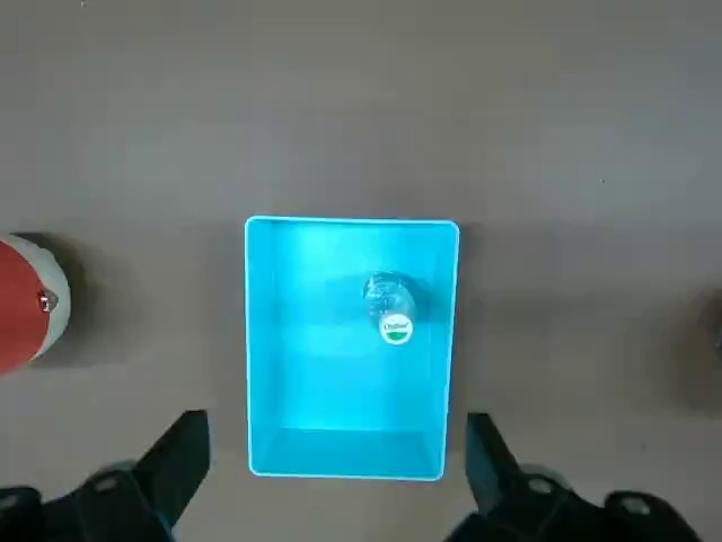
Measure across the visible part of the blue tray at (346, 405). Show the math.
True span ≈ 33.1 cm
Edges: (346, 477), (352, 219)
Apparent span = √((352 - 346)² + (477 - 219)²) = 258 px
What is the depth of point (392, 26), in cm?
55.0
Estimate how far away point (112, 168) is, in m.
0.581
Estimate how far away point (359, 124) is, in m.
0.569
